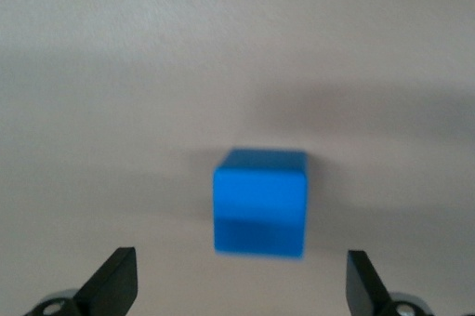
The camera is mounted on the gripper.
To bring the jaws onto the blue block vertically in the wrist view, the gripper should travel 2.8 centimetres up.
I need to move sideways to line up with the blue block, and the move is 0.6 centimetres to the right.
For the fingertips to be even with the blue block, the arm must advance 2.5 centimetres.
